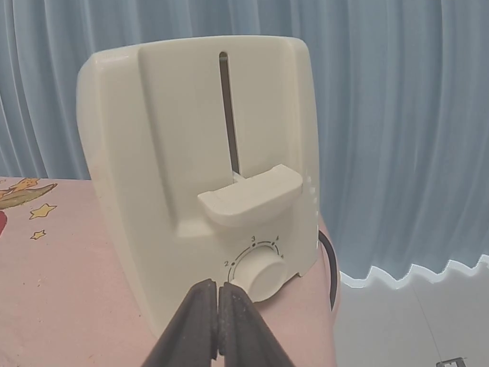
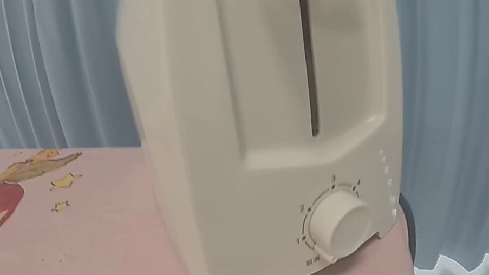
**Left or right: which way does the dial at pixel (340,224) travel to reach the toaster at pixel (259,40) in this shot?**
Left

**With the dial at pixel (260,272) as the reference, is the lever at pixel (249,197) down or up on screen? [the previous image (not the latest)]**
Up

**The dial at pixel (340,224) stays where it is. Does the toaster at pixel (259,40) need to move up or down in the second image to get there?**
Down

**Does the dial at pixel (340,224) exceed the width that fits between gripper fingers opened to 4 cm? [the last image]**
No

